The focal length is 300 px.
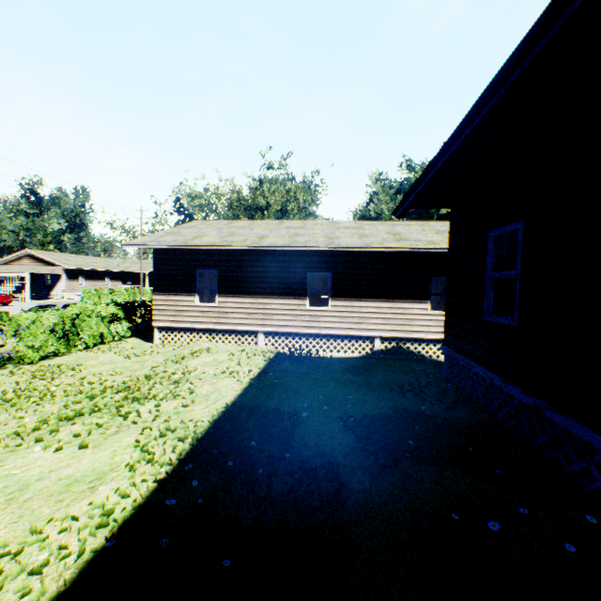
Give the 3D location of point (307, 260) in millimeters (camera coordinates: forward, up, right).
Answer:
(12836, 1705, 301)

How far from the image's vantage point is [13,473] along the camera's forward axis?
3.42 metres

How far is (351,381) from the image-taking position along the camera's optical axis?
700 cm

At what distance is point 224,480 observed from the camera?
130 inches

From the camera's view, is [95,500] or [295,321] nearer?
[95,500]

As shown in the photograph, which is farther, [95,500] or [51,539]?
[95,500]

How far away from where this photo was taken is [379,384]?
270 inches

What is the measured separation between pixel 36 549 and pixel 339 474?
9.33ft

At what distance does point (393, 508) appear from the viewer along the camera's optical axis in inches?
119

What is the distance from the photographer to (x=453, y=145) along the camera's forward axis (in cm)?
401

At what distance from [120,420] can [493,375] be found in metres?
6.16

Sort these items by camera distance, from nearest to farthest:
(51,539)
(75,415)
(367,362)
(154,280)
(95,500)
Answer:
1. (51,539)
2. (95,500)
3. (75,415)
4. (367,362)
5. (154,280)

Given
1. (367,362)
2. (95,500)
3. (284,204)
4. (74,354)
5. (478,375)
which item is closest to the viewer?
(95,500)

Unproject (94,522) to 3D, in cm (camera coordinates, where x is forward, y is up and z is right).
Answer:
(270, -200, -185)

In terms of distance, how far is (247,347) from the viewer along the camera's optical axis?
409 inches

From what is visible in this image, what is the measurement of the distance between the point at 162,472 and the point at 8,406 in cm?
536

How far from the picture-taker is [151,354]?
447 inches

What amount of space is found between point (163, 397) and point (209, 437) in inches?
69.2

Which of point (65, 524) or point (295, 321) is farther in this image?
point (295, 321)

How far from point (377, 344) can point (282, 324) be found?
416cm

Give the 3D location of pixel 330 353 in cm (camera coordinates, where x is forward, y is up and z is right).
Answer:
(1298, -229, 128)

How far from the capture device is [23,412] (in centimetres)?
594

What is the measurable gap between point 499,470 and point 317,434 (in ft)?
7.66
